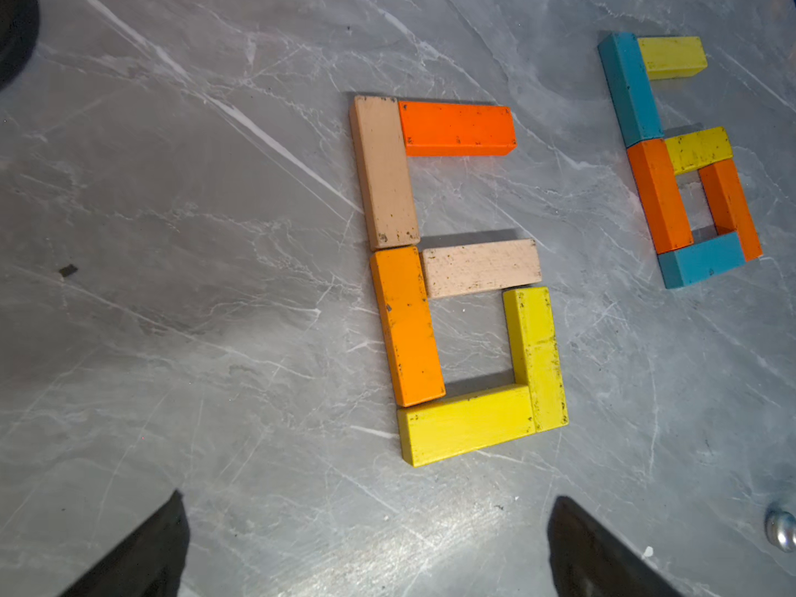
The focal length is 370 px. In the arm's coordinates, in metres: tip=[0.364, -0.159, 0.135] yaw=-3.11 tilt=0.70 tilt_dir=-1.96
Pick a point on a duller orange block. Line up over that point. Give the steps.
Duller orange block: pixel (649, 157)
Going straight down, the gripper lands at: (302, 442)
Gap right in the image ≈ 0.281 m
Gap up in the image ≈ 0.202 m
Image right, in the arm's axes = (cos(yaw), sin(yaw)) = (cos(-3.11), sin(-3.11)) = (-1.000, -0.032)
Image up, in the arm's axes = (-sin(yaw), cos(yaw)) = (0.032, -1.000)
Move = gap right × image right + gap up × image up = 0.281 × (-1.000, -0.032) + 0.202 × (0.032, -1.000) = (-0.275, -0.211) m
New position = tip + move = (0.364, -0.159) + (-0.275, -0.211) = (0.089, -0.370) m
Length of the move = √((-0.275)² + (-0.211)²) = 0.347 m
Lined up before moving (within 0.02 m)? 0.347 ≥ 0.02, so no
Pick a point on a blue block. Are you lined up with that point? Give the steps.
Blue block: pixel (620, 49)
Going straight down, the gripper lands at: (302, 442)
Gap right in the image ≈ 0.258 m
Gap up in the image ≈ 0.290 m
Image right, in the arm's axes = (cos(yaw), sin(yaw)) = (cos(-3.11), sin(-3.11)) = (-1.000, -0.032)
Image up, in the arm's axes = (-sin(yaw), cos(yaw)) = (0.032, -1.000)
Move = gap right × image right + gap up × image up = 0.258 × (-1.000, -0.032) + 0.290 × (0.032, -1.000) = (-0.249, -0.298) m
New position = tip + move = (0.364, -0.159) + (-0.249, -0.298) = (0.115, -0.457) m
Length of the move = √((-0.249)² + (-0.298)²) = 0.388 m
Lined up (within 0.02 m)? 0.388 ≥ 0.02, so no
